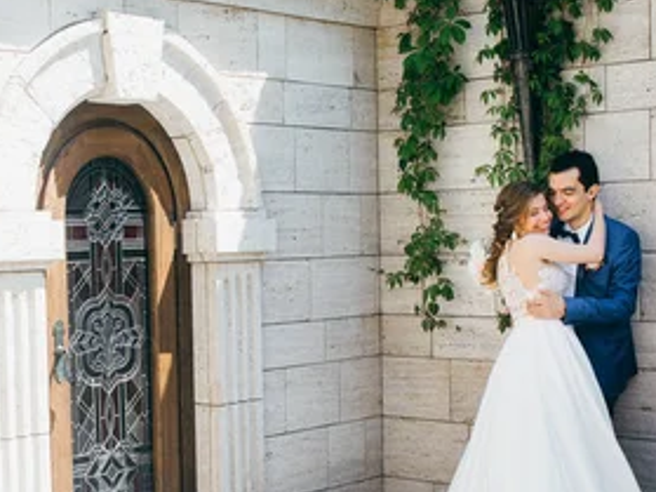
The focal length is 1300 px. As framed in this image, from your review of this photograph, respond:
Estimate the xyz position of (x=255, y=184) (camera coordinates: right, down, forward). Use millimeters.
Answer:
(-349, -292, 6240)

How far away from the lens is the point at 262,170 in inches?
251

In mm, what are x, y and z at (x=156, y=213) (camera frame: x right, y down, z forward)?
(-790, -153, 5979)

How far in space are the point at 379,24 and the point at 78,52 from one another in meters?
2.25

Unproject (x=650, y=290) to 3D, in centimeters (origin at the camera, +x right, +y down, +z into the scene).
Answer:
(151, 22, 637)

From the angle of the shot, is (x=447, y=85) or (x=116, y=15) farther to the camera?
(x=447, y=85)

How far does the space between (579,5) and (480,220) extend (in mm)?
1155

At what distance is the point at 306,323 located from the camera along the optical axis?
21.8 ft

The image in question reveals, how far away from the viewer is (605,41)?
6.48 metres

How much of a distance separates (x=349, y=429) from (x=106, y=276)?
1.81 m

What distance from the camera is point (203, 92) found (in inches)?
236

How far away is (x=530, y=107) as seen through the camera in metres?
6.53

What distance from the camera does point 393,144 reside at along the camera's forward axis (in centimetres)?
711

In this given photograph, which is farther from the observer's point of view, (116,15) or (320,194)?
(320,194)

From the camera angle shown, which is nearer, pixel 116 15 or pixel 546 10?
pixel 116 15

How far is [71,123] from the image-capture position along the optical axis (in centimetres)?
551

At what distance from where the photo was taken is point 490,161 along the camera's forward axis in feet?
22.5

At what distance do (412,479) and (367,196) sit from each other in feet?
5.06

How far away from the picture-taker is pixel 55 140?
5441 mm

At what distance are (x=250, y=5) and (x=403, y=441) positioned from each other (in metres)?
2.48

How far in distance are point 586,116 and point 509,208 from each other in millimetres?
943
